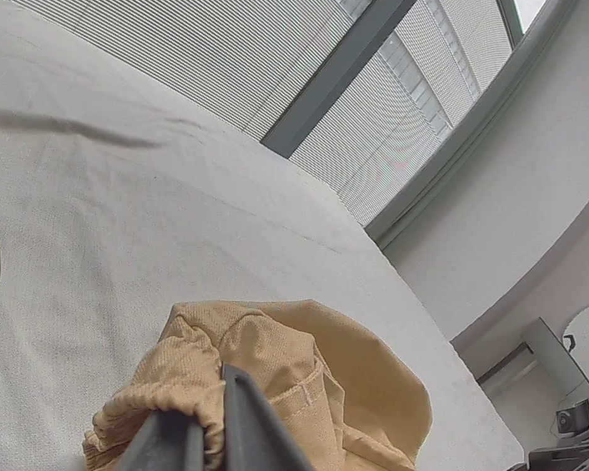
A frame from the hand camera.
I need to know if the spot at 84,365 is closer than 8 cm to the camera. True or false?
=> false
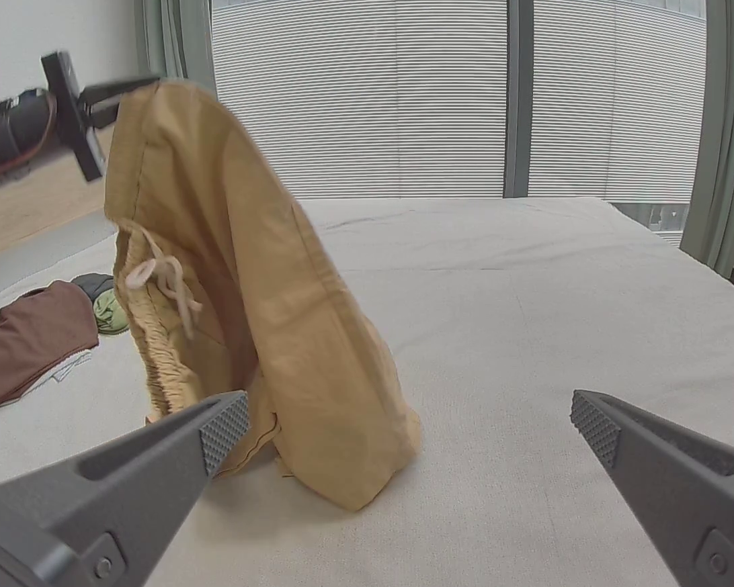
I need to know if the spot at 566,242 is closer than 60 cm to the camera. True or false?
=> false
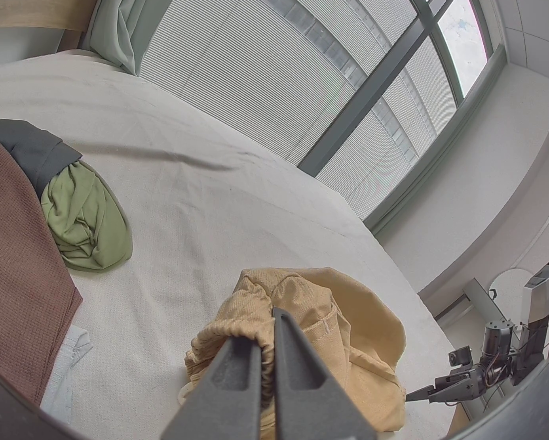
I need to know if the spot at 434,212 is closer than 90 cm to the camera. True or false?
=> false
